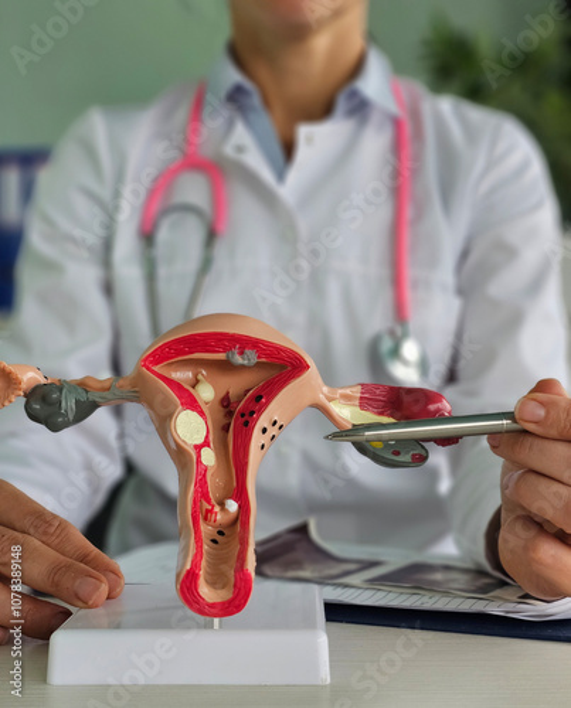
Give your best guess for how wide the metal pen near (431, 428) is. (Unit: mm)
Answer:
11 millimeters, roughly.
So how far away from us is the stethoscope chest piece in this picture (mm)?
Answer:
Its depth is about 1004 millimeters.
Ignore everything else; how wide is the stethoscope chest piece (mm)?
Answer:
About 43 millimeters, judging by the image.
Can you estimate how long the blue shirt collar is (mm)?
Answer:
close to 153 millimeters
